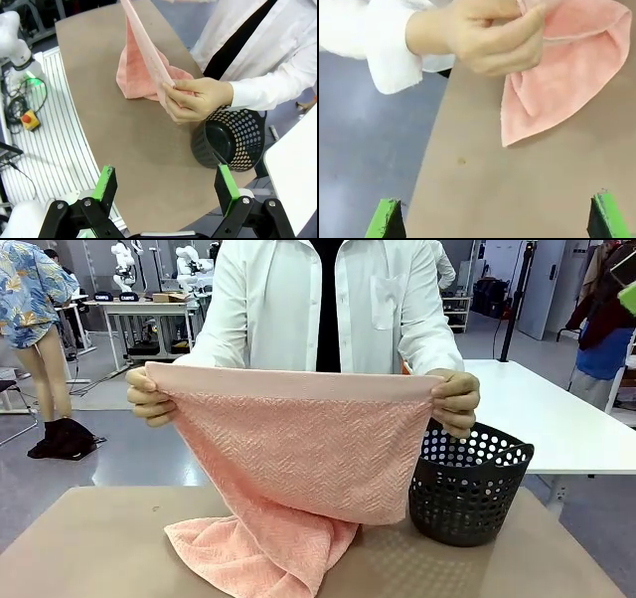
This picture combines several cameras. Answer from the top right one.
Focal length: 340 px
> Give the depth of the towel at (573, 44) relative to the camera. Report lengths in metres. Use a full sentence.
The towel at (573, 44) appears at a camera distance of 0.684 m.
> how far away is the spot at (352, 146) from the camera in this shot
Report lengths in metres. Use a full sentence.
Looking through the camera, the spot at (352, 146) is about 2.141 m away.
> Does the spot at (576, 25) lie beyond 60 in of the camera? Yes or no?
no
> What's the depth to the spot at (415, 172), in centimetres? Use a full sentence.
The spot at (415, 172) is at a depth of 186.2 cm.
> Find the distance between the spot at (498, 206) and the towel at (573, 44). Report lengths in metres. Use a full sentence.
The vector from the spot at (498, 206) to the towel at (573, 44) has a length of 0.375 m.
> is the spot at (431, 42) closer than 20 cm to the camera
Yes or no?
no
